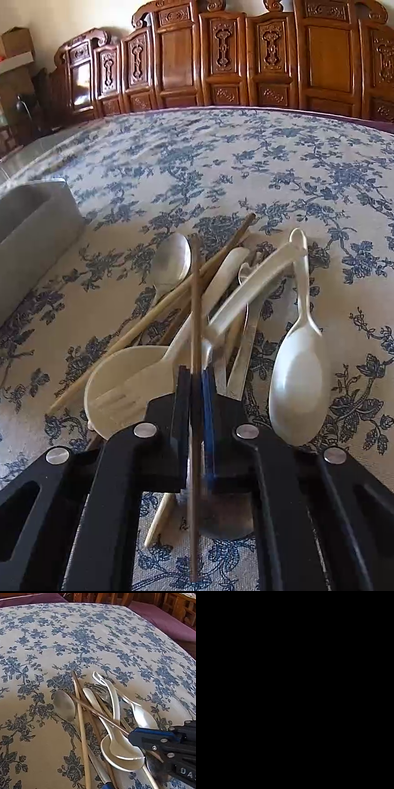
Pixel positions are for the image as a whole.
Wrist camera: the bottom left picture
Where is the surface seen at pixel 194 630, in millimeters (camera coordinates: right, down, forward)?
(672, -437, 1174)

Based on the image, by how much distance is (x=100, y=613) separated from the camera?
628 millimetres

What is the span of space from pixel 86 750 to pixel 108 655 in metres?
0.242

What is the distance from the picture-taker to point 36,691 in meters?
0.285

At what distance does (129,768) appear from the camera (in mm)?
211

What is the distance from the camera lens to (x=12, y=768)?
18.6cm

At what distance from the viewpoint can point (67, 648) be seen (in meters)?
0.394

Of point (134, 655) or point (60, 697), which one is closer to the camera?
point (60, 697)

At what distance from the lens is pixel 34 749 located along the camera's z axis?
210 mm

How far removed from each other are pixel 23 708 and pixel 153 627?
56.1 cm

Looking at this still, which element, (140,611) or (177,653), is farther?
(140,611)

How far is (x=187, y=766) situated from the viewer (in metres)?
0.146

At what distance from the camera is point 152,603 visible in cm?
152.3

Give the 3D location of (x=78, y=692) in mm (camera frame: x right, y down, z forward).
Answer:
(-30, 2, 297)

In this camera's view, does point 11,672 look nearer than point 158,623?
Yes

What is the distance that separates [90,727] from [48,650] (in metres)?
0.201

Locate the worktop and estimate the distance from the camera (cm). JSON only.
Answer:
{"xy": [17, 642], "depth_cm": 39.2}

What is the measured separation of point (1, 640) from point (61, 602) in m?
0.729
